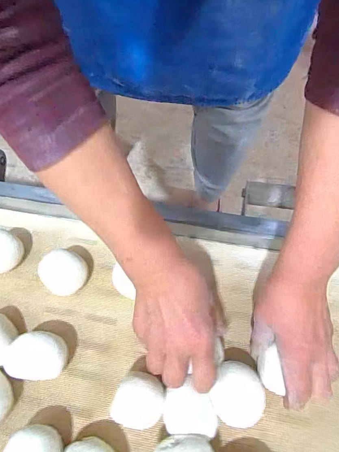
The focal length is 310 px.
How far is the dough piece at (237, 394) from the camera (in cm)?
32.2
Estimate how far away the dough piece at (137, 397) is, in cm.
32.0
